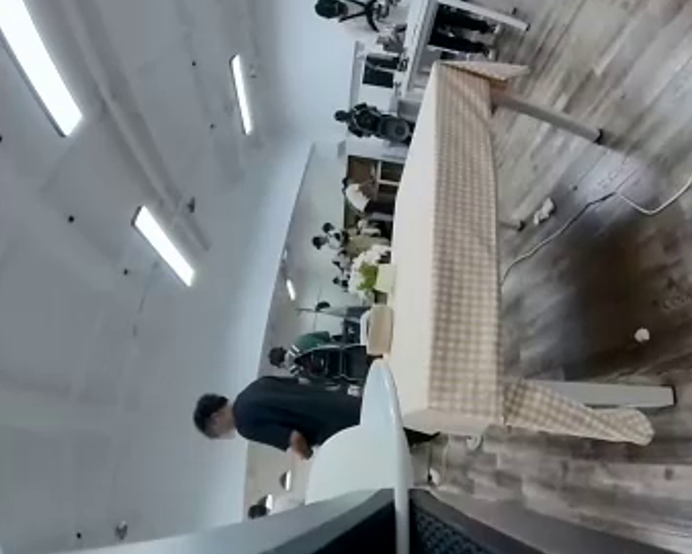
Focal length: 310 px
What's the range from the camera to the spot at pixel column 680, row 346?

Somewhere near 540 mm.

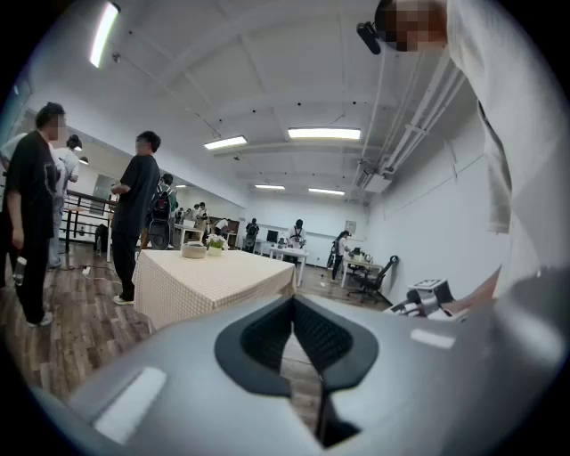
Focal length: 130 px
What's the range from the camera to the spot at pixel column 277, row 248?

Somewhere near 3040 mm.

